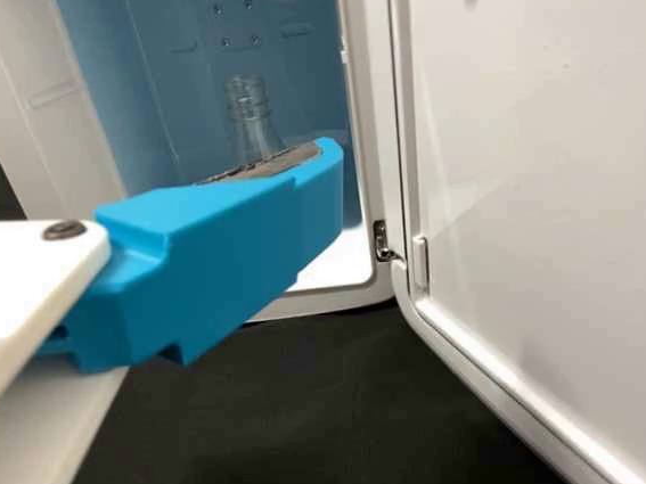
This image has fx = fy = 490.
am i right that the point at (5, 92) is further from camera than the flask at (255, 114)
A) No
B) Yes
A
Say the depth of the point at (556, 34).
A) 11.7 cm
B) 7.7 cm
C) 17.8 cm
D) 27.0 cm
C
Tell me whether the point at (158, 82) is closer to the camera than the point at (630, 82).
A) Yes
B) No
B
distance from the flask at (255, 114) to the point at (158, 82)?
A) 5.5 cm
B) 10.1 cm
B
I need to know: is the point at (501, 428) nearer the camera than the point at (301, 121) is?
A) Yes
B) No
A
Distance of the point at (477, 199) from the lens?
A) 17.5 cm
B) 24.9 cm
B
